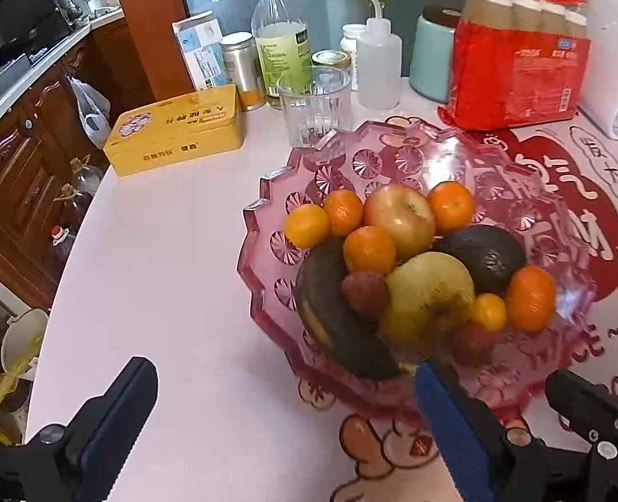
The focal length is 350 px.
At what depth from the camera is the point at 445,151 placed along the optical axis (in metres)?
0.320

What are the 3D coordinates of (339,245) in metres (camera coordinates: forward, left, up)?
(0.262, -0.023, 0.004)

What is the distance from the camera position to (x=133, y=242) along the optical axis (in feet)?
1.153

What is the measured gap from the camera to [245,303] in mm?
298

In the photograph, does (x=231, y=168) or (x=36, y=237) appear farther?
(x=36, y=237)

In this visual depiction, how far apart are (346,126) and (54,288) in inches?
46.15

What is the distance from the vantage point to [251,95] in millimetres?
473

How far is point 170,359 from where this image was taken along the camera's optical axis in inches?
10.58

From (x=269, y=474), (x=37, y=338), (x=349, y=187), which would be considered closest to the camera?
(x=269, y=474)

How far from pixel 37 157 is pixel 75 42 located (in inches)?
28.45

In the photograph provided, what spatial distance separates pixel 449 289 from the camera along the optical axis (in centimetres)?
21.5

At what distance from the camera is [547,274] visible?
0.209 meters

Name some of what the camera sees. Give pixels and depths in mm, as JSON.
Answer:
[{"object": "cartoon-printed table", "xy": [181, 280], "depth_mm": 316}]

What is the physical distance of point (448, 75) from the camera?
421 mm

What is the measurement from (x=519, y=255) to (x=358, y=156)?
0.172 meters

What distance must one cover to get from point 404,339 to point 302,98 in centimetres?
27.1

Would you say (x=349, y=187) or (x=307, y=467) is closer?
(x=307, y=467)

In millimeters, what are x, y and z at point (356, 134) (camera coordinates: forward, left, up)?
(324, -47, 112)
